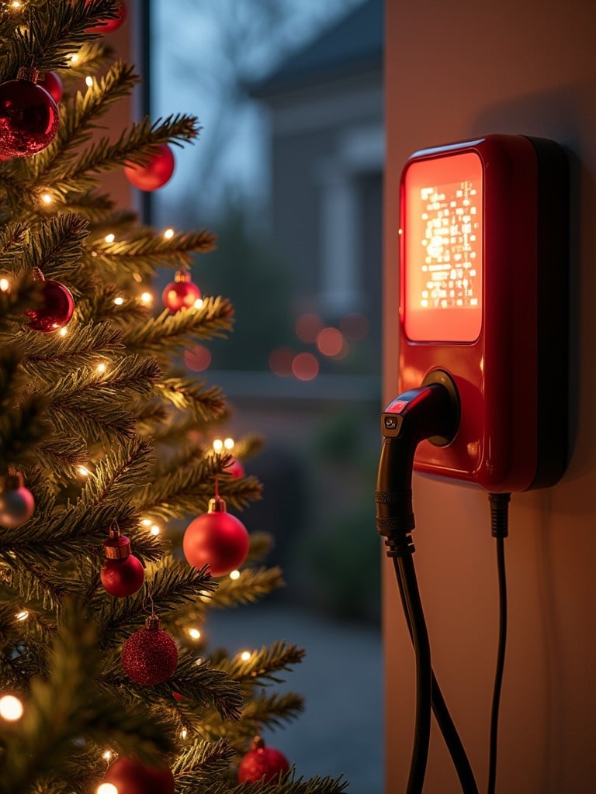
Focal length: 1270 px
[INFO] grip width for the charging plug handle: 6 cm
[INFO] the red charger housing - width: 16 cm
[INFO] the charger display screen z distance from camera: 128 cm
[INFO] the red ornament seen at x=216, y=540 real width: 7 cm
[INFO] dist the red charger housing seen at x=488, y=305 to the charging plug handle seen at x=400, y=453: 17 cm
